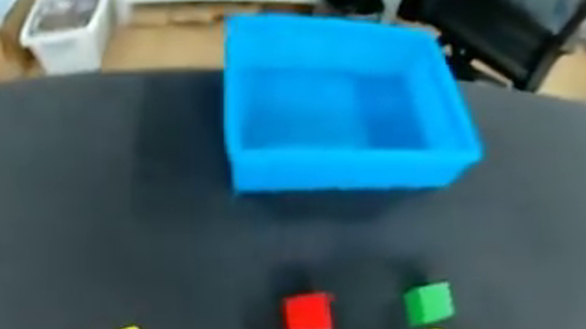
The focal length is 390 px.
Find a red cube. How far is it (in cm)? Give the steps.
Position in the image: (307, 311)
Opposite edges: (285, 316), (331, 316)
Size in pixels = 331 - 285 = 46 px
Physical size ~ 3.5 cm
Distance from the camera = focal length * physical size / size in pixels = 390 * 3.5 / 46 = 29.7 cm
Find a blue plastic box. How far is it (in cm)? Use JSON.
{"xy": [335, 104], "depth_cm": 41.2}
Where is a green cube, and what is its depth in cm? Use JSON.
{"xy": [429, 302], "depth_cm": 30.2}
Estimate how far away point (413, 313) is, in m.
0.313
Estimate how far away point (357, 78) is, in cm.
43.6
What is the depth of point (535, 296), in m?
0.348
